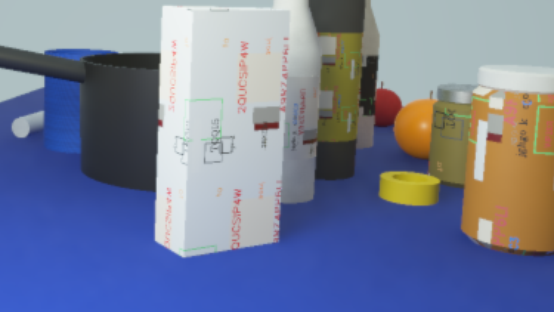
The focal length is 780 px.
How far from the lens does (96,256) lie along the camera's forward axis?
1.800 ft

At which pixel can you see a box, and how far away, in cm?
(220, 127), 55.9 cm

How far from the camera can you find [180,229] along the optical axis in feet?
1.84

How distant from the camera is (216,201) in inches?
22.40

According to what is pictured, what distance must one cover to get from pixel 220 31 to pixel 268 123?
0.08 m

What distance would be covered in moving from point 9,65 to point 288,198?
0.953 ft

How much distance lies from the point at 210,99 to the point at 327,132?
11.21 inches

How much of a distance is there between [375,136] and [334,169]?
28.0 centimetres

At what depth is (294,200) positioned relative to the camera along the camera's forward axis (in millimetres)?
729

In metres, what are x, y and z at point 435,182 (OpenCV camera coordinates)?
(0.143, 0.023, 0.764)

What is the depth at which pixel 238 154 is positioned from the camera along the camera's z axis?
0.57 m

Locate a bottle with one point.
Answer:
(336, 34)

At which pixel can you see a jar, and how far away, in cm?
(523, 158), 61.3 cm

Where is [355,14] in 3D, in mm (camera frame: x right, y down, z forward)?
(78, -142, 802)

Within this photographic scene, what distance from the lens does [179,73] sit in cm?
54.5

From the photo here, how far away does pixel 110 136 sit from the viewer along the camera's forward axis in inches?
28.87

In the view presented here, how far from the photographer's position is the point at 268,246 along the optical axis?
1.980ft
